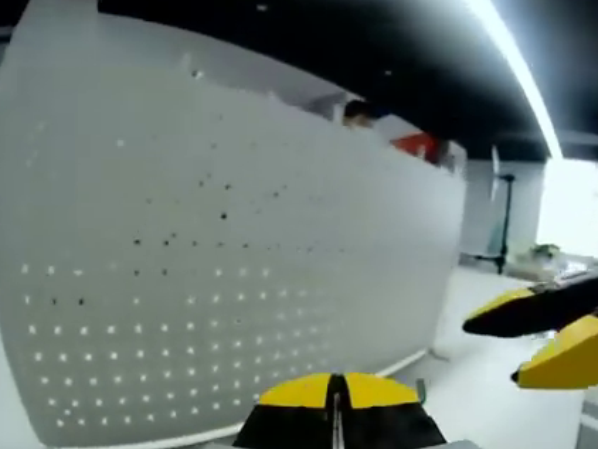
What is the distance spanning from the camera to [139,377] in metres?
0.229

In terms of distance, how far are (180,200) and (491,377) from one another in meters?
0.600

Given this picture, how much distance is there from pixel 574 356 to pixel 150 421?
0.344 meters

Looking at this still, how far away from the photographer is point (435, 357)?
0.544 metres

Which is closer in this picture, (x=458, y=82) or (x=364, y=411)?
(x=364, y=411)

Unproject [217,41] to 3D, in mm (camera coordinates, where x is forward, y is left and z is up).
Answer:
(2595, 878, 1854)

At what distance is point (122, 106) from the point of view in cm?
19.8

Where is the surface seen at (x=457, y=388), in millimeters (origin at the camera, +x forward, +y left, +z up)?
(414, -268, -287)

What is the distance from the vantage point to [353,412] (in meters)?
0.070

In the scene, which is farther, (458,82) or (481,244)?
(481,244)

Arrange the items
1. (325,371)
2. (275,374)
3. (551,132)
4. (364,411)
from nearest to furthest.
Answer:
(364,411)
(275,374)
(325,371)
(551,132)

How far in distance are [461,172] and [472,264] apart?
10.572 ft

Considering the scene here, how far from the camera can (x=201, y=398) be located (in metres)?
0.270

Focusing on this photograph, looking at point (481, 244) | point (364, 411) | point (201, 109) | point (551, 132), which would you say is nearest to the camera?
point (364, 411)

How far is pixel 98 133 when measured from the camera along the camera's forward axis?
19.0cm

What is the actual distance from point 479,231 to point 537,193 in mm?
1351

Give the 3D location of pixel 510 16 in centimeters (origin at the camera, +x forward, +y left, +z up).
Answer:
(164.5, -175.9, 185.4)

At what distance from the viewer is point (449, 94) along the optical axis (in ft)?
11.105

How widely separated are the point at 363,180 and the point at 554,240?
17.406ft

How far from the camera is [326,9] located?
2265 millimetres

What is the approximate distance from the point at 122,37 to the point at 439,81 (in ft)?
11.711

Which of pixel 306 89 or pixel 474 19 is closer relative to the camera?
pixel 474 19

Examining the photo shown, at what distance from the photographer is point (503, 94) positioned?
299.2 cm
